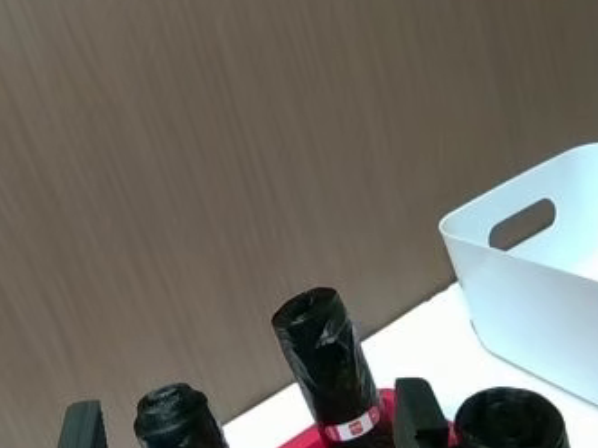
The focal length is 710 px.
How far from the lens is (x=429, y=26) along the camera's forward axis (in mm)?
658

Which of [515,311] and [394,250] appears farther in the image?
[394,250]

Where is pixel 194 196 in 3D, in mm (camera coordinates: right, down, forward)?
(-85, -23, 567)

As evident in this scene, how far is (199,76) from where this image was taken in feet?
1.807

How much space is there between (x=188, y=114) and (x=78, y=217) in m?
0.117

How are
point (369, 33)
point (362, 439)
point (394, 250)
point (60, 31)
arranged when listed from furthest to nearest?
1. point (394, 250)
2. point (369, 33)
3. point (60, 31)
4. point (362, 439)

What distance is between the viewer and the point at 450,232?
596 millimetres

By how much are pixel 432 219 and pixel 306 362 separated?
1.092 ft

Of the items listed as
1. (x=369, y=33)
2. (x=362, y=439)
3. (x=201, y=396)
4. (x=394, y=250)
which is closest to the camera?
(x=201, y=396)

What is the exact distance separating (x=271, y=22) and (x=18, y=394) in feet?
1.154

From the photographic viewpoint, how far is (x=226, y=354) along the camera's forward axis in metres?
0.611

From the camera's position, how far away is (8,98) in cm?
47.8

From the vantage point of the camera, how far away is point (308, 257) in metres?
0.637

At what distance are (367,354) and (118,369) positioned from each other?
8.97 inches

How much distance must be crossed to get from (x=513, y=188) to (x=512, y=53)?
0.166 metres

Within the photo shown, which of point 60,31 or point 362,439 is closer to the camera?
point 362,439

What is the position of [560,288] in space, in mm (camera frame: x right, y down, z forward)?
(169, 41, 487)

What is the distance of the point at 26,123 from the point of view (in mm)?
488

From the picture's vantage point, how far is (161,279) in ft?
1.858

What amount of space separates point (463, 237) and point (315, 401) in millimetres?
243

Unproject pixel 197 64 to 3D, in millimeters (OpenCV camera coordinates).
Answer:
(-80, -125, 548)

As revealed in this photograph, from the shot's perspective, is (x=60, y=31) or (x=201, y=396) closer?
(x=201, y=396)

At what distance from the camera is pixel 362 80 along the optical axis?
0.631m
